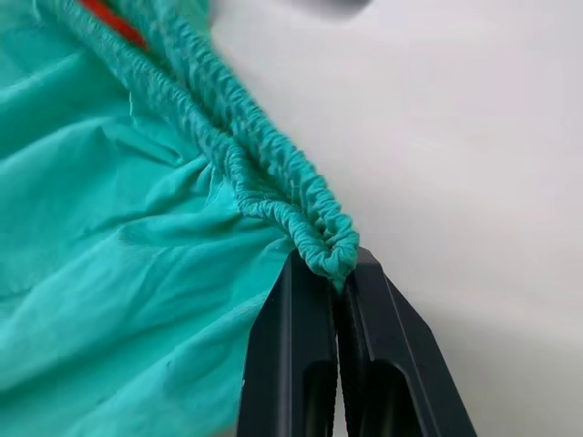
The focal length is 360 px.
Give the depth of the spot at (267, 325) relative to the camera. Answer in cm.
6.3 cm
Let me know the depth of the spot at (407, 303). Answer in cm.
6.7 cm
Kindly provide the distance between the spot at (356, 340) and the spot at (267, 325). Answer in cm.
1.6 cm
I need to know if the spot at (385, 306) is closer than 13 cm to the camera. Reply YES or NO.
YES
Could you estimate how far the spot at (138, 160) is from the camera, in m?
0.123 m
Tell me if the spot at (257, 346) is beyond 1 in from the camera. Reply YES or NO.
YES
